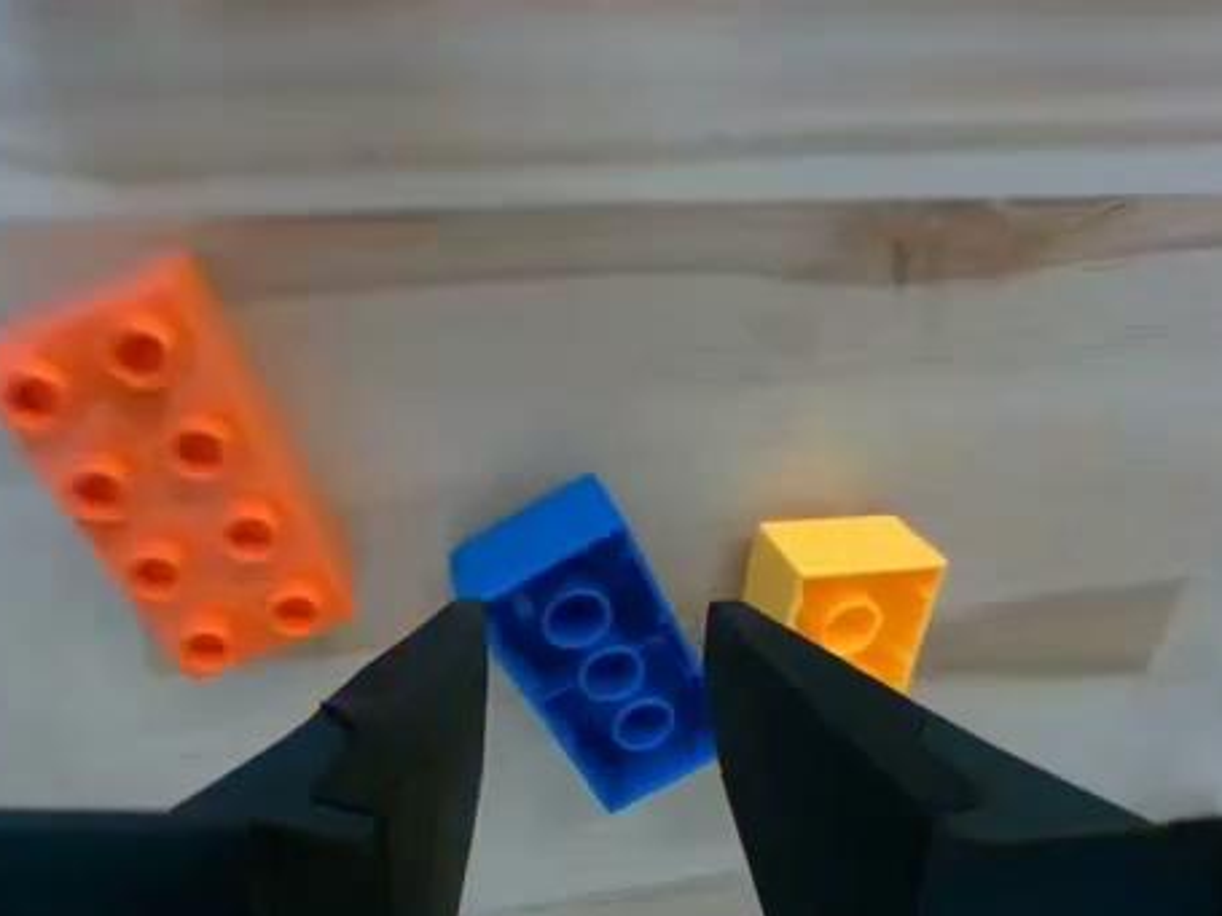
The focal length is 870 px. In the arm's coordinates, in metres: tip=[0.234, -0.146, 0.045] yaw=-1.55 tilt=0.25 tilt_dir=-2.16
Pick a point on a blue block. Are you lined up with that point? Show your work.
Blue block: pixel (589, 646)
Where the gripper would land: (513, 435)
Error right in the image ≈ 0.007 m
Error up in the image ≈ -0.026 m
Image right, in the arm's axes = (cos(yaw), sin(yaw)) = (cos(-1.55), sin(-1.55)) = (0.021, -1.000)
Image up, in the arm's axes = (-sin(yaw), cos(yaw)) = (1.000, 0.021)
Move = error right × image right + error up × image up = 0.007 × (0.021, -1.000) + (-0.026) × (1.000, 0.021) = (-0.026, -0.008) m
Target = tip + move = (0.234, -0.146) + (-0.026, -0.008) = (0.208, -0.154) m
Length of the move = √((-0.026)² + (-0.008)²) = 0.027 m
Lined up (within 0.02 m)? 0.027 ≥ 0.02, so no
